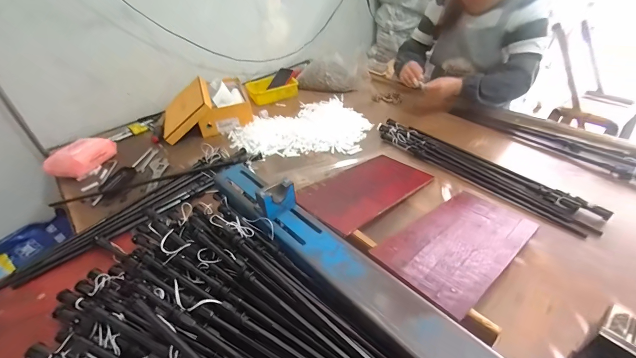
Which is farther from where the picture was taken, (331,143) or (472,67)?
(472,67)

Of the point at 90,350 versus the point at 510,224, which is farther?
the point at 510,224

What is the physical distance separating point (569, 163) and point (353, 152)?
592mm

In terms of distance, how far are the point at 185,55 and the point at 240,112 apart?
67.0 centimetres

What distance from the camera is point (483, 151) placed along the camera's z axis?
901mm

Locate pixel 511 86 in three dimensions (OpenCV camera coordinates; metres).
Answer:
(0.687, -0.328, 1.052)

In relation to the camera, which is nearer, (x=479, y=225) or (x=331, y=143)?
(x=479, y=225)

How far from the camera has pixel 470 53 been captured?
110.4 cm

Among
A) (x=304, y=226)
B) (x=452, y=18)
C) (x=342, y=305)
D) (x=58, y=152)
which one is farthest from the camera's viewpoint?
(x=452, y=18)

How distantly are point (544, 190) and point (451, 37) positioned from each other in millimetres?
729

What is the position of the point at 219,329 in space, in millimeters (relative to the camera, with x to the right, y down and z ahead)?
(-147, 223, 440)

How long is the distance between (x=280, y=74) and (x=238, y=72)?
14.22 inches

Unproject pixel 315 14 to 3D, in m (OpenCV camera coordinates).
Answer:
(-0.014, -1.088, 1.958)

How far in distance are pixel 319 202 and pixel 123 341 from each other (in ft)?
1.301

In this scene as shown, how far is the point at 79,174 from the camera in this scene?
908 mm

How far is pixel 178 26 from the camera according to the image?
1395 millimetres

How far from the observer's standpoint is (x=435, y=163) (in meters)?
0.833

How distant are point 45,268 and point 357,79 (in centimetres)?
120.6

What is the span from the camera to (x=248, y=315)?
453 mm

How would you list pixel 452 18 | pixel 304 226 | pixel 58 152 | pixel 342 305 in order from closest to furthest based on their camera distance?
pixel 342 305
pixel 304 226
pixel 58 152
pixel 452 18

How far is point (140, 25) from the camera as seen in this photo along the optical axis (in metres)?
1.275

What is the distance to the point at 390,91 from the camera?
1.266 meters

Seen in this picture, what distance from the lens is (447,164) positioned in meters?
0.825
